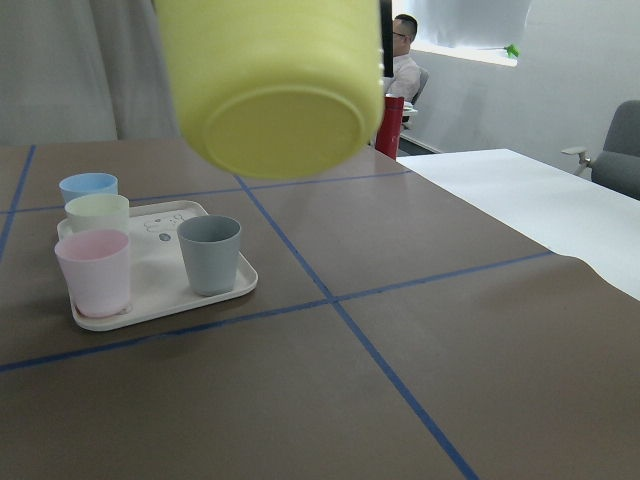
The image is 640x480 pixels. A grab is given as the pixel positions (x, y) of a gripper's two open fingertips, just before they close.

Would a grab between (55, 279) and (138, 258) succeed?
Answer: Yes

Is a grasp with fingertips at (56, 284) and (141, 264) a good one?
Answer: Yes

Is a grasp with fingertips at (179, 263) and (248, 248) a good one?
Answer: Yes

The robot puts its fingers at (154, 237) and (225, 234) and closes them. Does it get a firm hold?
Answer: No

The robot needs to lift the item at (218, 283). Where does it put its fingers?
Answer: [[173, 251], [247, 246]]

